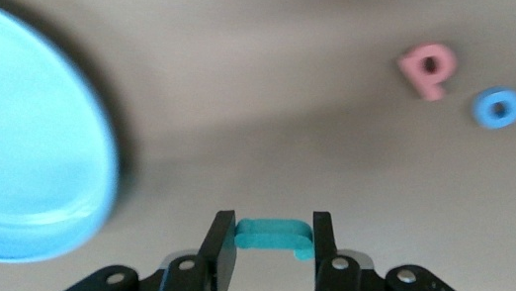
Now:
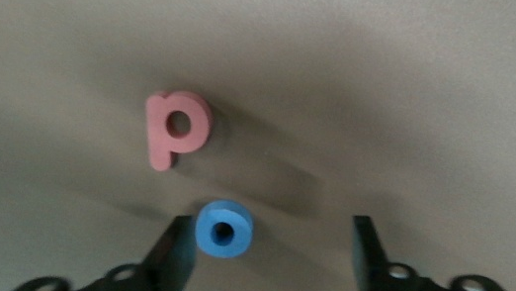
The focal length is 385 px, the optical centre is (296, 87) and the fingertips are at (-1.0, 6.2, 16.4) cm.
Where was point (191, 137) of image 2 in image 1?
[445, 68]
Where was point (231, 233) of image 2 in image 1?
[505, 107]
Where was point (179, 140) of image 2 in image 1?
[438, 72]
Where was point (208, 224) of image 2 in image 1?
[487, 109]
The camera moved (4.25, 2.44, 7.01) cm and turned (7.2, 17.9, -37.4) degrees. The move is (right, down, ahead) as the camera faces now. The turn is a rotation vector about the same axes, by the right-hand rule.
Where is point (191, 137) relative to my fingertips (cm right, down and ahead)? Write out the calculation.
Same point in image 1: (445, 68)
Lens distortion: small
Without the rotation = (445, 68) rotated by (-7.2, -17.9, 37.4) degrees = (294, 166)
Parallax in x = 294 - 191 = 103 px
Pixels from centre = 294 - 296 = -2 px
Depth = (focal length * move right - pixels from centre * move ahead) / parallax = (385 * 4.25 - (-2) * 7.01) / 103 = (1636.25 - (-14.02)) / 103 = 1650.27 / 103 = 16.0 cm
Right of the camera = (x - centre x) * depth / focal length = (191 - 296) * 16.0 / 385 = -4.4 cm
Down from the camera = (y - centre y) * depth / focal length = (137 - 87) * 16.0 / 385 = 2.1 cm
From the fingertips = (right, down, depth) - fingertips = (-4.4, 2.1, 16.0) - (-1.0, 6.2, 16.4) = (-3.4, -4.1, -0.4) cm
Between the fingers? no
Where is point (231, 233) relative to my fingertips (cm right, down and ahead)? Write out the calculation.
Same point in image 1: (505, 107)
Lens distortion: small
Without the rotation = (505, 107) rotated by (-7.2, -17.9, 37.4) degrees = (315, 228)
Parallax in x = 315 - 231 = 84 px
Pixels from centre = 315 - 296 = 19 px
Depth = (focal length * move right - pixels from centre * move ahead) / parallax = (385 * 4.25 - 19 * 7.01) / 84 = (1636.25 - 133.19) / 84 = 1503.06 / 84 = 17.9 cm
Right of the camera = (x - centre x) * depth / focal length = (231 - 296) * 17.9 / 385 = -3.0 cm
Down from the camera = (y - centre y) * depth / focal length = (233 - 87) * 17.9 / 385 = 6.8 cm
From the fingertips = (right, down, depth) - fingertips = (-3.0, 6.8, 17.9) - (-1.0, 6.2, 16.4) = (-2.0, 0.6, 1.5) cm
Between the fingers? no
